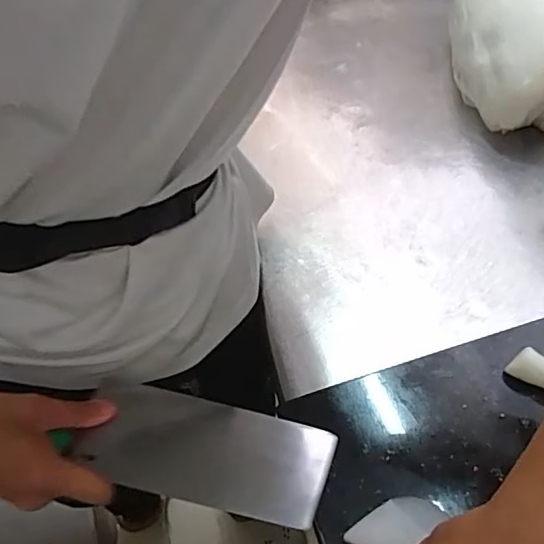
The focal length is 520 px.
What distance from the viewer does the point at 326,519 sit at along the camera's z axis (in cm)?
37.4

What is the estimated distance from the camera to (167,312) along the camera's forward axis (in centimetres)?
45.7

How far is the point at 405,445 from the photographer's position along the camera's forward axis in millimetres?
404

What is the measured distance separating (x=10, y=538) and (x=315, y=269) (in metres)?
0.669

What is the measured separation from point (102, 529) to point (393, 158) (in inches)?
40.94

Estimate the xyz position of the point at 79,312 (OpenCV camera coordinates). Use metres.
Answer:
(-0.138, 0.037, 0.427)

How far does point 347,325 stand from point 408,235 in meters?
0.126

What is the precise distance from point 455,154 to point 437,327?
242 mm

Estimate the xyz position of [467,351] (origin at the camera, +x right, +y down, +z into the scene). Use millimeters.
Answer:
(180, 71, 449)

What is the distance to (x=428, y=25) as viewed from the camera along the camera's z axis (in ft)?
3.006

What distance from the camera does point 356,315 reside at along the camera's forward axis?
528 millimetres

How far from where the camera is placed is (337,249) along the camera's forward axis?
580mm

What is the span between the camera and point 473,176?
620 mm

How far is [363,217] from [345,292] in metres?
0.103

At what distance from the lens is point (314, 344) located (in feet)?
1.701

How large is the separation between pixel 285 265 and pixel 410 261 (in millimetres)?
132

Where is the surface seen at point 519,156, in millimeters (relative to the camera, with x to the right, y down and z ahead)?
(300, -135, 628)

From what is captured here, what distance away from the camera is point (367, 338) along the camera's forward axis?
0.514 meters
